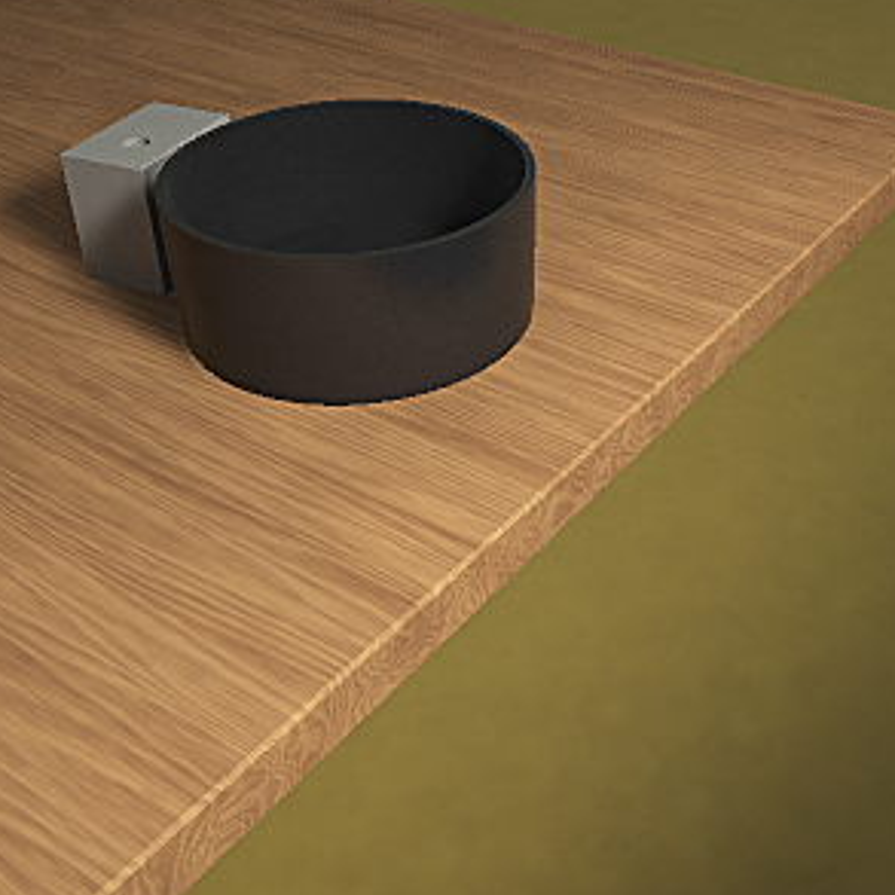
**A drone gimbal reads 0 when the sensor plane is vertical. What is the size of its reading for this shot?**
37 deg

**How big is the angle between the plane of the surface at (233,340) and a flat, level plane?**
88 deg

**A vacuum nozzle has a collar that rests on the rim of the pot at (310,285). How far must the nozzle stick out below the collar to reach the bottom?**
68 millimeters

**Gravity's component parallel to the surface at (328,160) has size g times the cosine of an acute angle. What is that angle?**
1 deg

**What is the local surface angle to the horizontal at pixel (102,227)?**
90 deg

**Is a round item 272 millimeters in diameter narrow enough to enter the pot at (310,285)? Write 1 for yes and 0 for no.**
0

